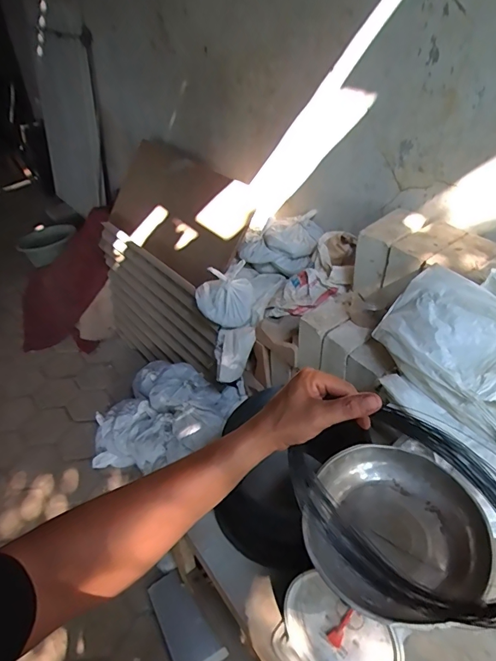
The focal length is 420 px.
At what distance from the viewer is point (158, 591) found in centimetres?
133.2

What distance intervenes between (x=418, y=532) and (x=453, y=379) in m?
0.324

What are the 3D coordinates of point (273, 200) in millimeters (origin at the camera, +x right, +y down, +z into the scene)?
(104, -522, 1674)

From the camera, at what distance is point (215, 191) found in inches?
69.26

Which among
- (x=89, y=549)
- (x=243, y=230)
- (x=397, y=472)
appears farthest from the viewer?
(x=243, y=230)

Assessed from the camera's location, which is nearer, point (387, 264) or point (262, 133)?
point (387, 264)

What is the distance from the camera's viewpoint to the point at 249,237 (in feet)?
5.234

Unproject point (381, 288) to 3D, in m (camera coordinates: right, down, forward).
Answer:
(0.373, -0.118, 1.163)

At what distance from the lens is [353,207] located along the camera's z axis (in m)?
1.416

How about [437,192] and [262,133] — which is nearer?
[437,192]

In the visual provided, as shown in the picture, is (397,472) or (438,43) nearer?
(397,472)

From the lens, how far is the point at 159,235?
1822 millimetres

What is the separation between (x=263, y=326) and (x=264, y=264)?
0.304m

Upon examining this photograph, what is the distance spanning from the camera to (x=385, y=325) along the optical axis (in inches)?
39.52

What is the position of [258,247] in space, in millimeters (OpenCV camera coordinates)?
(37, -303, 1521)

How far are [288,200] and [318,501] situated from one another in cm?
129.0

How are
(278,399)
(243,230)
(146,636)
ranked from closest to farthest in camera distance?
(278,399) < (146,636) < (243,230)

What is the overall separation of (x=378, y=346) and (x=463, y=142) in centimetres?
56.6

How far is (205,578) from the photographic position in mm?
1166

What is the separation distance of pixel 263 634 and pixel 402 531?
13.40 inches

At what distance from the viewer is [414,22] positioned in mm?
1048

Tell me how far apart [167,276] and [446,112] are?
1.115m

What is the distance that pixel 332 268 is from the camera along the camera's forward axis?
4.356 ft
